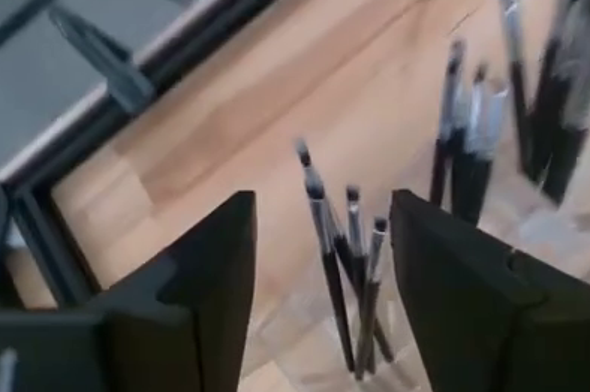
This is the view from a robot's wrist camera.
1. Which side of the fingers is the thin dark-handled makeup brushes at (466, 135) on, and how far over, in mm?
63 right
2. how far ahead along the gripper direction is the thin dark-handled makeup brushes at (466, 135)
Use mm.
83
